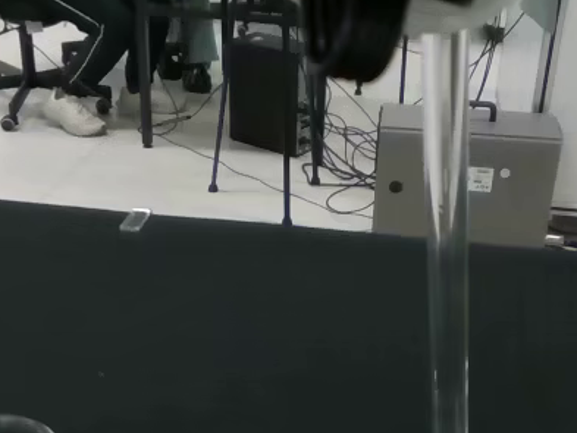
| depth reading for the spot at pixel 75,113 (feet) | 11.3 |
| the spot at pixel 366,319 or the spot at pixel 300,113 farther away | spot at pixel 300,113 |
| viewer distance to the spot at pixel 213,190 (feet) | 9.7 |
| lens-to-spot at pixel 9,135 distance (feet) | 11.1 |
| the spot at pixel 309,173 depth (feet) | 10.3 |
| the spot at pixel 28,210 depth (feet) | 2.8 |
